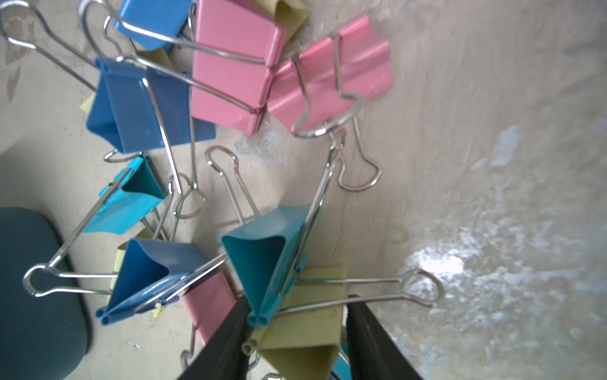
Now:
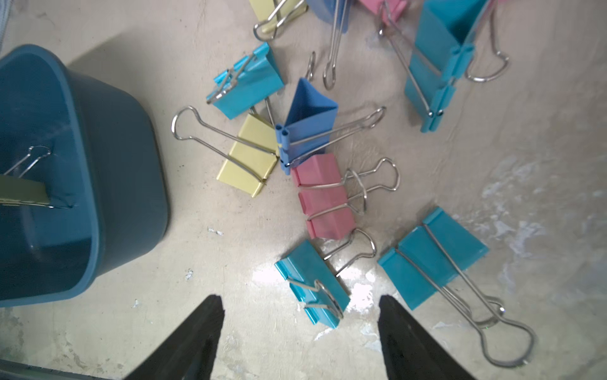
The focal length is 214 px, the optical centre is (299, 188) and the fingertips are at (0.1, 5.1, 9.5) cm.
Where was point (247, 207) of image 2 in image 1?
[157, 321]
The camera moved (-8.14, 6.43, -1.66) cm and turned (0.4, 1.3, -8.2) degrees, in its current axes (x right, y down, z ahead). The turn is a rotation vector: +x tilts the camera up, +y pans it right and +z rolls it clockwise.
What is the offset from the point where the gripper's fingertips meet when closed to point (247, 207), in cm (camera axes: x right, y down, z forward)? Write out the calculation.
Match in image 1: (157, 321)
Lens distortion: small
Corrected for the turn = (157, 321) rotated by (-0.4, -1.3, 8.2) degrees = (131, 303)
Shift in x = 131 − 247 = -116 px
Pixels from centre = 131 − 299 = -168 px
Depth = (focal length × move right − pixels from centre × move ahead) ÷ shift = (214 × (-8.14) − (-168) × (-1.66)) ÷ (-116) = (-1741.96 − 278.88) ÷ (-116) = -2020.84 ÷ (-116) = 17.4 cm
Right of the camera = (x − centre x) × depth ÷ focal length = (247 − 299) × 17.4 ÷ 214 = -4.2 cm
Down from the camera = (y − centre y) × depth ÷ focal length = (207 − 188) × 17.4 ÷ 214 = 1.5 cm
Offset = (right, down, depth) − fingertips = (-4.2, 1.5, 17.4) − (0.1, 5.1, 9.5) = (-4.3, -3.6, 7.9) cm
Between the fingers? no
